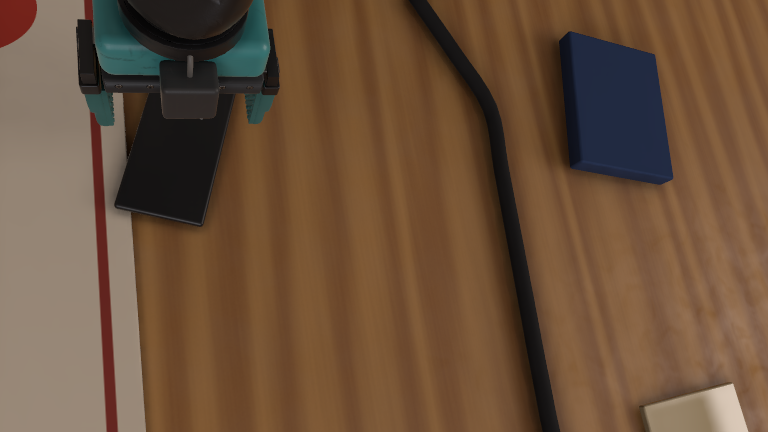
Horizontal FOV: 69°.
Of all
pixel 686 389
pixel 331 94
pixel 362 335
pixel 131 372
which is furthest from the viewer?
pixel 686 389

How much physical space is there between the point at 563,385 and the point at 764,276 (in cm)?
33.4

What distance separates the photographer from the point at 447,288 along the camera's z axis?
0.533 m

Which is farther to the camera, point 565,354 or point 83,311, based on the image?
point 565,354

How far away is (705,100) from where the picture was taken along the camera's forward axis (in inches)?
29.21

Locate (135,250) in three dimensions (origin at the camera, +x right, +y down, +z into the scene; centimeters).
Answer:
(-19.9, 2.8, 44.9)

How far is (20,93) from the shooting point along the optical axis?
1.479 ft

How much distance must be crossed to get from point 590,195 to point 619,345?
16.4 cm

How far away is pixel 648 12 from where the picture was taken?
755 millimetres

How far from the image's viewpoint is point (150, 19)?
29.3 cm

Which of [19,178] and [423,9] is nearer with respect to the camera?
[19,178]

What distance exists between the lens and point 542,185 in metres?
0.608

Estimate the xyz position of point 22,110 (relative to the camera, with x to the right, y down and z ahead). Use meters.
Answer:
(-0.289, -0.084, 0.448)

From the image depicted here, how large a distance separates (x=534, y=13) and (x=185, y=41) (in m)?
0.500

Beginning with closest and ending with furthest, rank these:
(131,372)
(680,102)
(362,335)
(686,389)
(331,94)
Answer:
(131,372), (362,335), (331,94), (686,389), (680,102)

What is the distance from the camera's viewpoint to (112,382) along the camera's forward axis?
0.414 metres

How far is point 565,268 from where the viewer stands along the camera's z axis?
58.6cm

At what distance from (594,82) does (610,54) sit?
53 millimetres

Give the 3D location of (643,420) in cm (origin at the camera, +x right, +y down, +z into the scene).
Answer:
(26.0, 20.5, 56.2)

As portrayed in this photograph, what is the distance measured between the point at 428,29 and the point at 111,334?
1.428 feet

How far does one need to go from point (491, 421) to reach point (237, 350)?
9.32 inches

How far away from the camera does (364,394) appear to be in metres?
0.477

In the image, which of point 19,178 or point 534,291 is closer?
point 19,178
